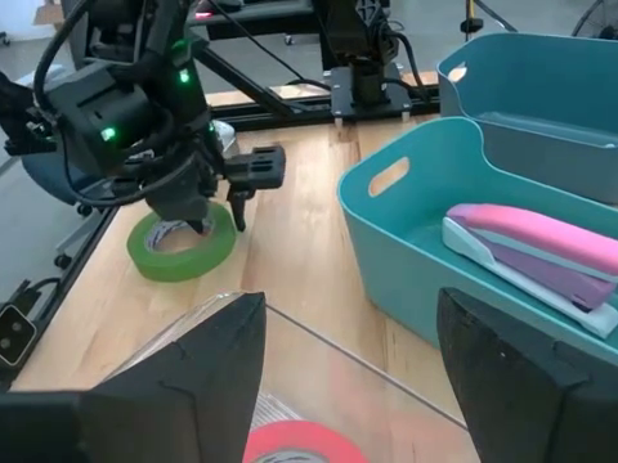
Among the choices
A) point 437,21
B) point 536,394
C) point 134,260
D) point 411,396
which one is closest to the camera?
point 536,394

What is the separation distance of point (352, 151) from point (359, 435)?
41.2 cm

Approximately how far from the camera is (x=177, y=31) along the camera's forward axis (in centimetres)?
32.6

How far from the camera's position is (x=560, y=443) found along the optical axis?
60 mm

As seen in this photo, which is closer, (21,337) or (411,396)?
(411,396)

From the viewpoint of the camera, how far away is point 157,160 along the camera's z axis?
354 millimetres

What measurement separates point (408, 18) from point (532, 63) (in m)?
3.67

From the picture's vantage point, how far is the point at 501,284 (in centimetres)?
38.4

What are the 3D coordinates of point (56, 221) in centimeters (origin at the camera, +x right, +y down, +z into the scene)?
(-127.7, -4.9, 211.3)

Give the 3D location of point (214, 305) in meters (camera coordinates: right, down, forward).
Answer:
(-0.095, 0.074, 0.420)

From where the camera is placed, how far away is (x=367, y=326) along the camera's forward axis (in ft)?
1.24

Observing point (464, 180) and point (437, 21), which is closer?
point (464, 180)

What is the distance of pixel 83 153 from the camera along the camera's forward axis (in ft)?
1.05

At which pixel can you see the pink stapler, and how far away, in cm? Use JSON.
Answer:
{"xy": [545, 251], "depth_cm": 33.8}

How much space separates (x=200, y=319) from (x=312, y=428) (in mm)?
172

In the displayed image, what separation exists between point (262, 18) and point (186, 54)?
838mm

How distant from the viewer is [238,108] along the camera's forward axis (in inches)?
28.70

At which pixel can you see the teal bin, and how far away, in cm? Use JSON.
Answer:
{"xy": [407, 270], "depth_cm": 29.7}

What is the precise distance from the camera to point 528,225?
34.8cm
